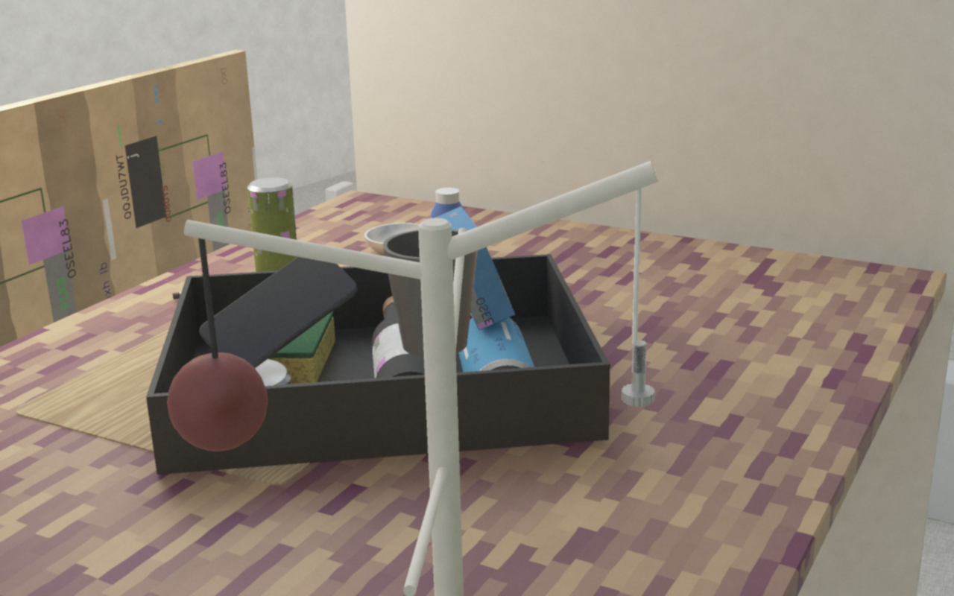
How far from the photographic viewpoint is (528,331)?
1.285 meters

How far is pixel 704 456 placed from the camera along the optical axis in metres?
1.026

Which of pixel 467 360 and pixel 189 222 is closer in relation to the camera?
pixel 189 222

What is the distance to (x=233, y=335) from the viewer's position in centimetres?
112.4

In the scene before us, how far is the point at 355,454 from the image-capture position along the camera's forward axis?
103.0 centimetres

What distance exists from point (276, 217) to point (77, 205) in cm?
39.4

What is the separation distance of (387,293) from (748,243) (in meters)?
0.556

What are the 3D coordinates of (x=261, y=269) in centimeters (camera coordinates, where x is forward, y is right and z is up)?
(140.5, -25.9, 3.5)

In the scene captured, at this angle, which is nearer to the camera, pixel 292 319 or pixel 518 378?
pixel 518 378

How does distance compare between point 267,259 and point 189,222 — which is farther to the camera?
point 267,259

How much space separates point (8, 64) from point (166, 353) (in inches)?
127.39

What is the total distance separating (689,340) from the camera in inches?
49.70

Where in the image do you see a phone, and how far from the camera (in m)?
[280,309], 1.138 m

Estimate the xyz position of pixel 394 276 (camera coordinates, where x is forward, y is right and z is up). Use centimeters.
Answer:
(82.9, -5.8, 1.5)

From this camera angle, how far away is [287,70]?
190.31 inches

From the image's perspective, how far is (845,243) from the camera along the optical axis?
1.521 meters

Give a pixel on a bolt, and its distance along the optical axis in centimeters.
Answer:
(638, 386), 67.1 centimeters

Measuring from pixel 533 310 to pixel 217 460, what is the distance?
0.439 metres

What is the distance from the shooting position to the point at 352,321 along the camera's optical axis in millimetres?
1301
